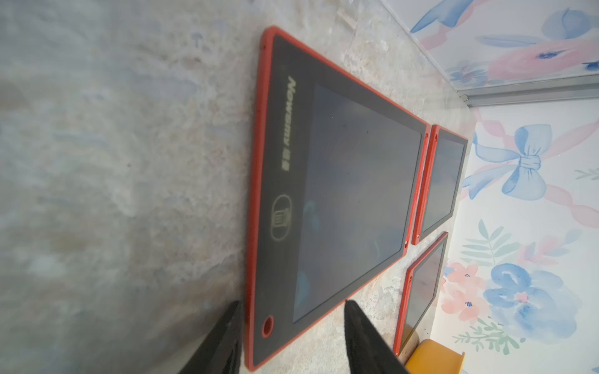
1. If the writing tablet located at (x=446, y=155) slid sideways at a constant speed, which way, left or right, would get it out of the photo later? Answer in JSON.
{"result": "left"}
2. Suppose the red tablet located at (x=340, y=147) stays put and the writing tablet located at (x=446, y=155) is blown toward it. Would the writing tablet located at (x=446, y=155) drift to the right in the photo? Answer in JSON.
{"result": "no"}
